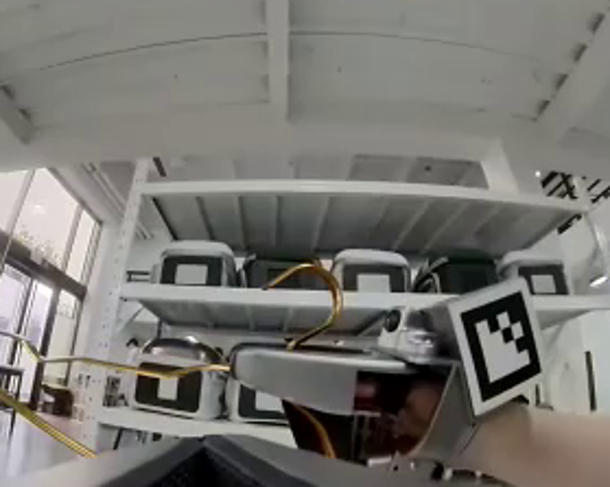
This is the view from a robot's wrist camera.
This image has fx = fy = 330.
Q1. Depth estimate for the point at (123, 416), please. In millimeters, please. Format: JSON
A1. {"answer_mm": 779}

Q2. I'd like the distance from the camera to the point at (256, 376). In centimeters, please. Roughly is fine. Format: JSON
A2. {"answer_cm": 17}

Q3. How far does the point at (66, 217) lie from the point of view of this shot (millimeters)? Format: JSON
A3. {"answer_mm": 4546}

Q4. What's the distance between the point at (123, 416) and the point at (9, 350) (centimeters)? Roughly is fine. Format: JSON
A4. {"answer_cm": 401}

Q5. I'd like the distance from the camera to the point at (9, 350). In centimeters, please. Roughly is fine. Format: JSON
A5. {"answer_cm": 297}

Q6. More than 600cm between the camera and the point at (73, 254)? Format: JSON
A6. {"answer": false}

